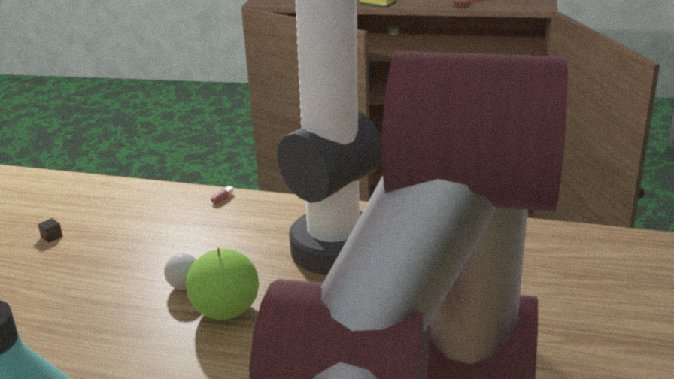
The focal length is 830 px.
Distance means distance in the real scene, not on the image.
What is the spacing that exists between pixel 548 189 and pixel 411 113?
87mm

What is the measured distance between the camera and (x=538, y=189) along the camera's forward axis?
0.462 m

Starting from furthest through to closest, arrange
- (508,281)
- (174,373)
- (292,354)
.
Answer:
(174,373) > (508,281) > (292,354)

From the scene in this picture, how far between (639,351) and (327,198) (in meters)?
0.369

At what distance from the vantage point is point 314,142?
2.946ft

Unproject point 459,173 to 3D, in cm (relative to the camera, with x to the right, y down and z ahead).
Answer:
(6.9, -0.9, 46.5)

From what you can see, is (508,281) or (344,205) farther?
(344,205)

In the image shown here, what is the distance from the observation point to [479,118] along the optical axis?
45.4 centimetres

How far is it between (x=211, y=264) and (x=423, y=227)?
0.445 m

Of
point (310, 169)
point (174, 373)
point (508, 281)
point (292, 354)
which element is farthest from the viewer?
point (310, 169)

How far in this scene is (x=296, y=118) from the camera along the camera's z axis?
2.432 m

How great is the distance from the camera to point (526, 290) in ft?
3.060

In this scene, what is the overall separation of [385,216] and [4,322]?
0.214 metres

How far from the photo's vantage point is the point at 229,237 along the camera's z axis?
3.467 feet

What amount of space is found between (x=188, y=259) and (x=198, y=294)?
8.1cm

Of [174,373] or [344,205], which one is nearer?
[174,373]

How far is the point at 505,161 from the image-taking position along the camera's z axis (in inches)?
17.92

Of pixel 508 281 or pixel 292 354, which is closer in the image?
pixel 292 354

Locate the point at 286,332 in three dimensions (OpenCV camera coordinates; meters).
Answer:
(-0.030, 0.085, 0.495)

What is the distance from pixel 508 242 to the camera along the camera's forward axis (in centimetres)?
52.0

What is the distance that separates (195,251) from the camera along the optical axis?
1030 millimetres

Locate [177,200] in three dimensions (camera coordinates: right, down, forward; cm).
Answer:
(-22.2, 1.5, 114.6)

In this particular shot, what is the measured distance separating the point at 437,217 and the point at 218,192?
69.4 centimetres
